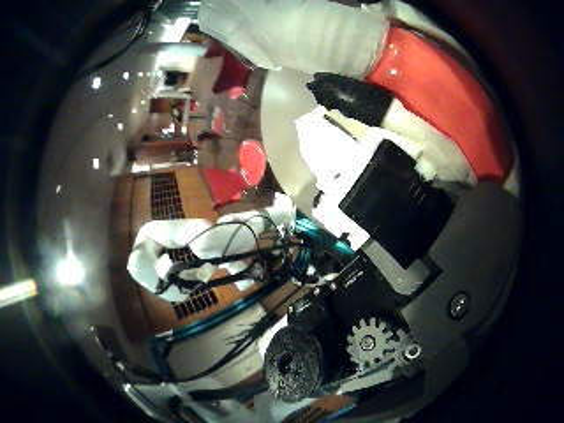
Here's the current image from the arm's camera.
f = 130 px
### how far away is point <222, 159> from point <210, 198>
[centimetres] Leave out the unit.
143.8

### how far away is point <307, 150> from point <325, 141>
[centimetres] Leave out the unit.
6.8

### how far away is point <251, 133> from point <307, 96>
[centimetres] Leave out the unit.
185.9

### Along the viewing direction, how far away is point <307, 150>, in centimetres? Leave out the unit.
42.0

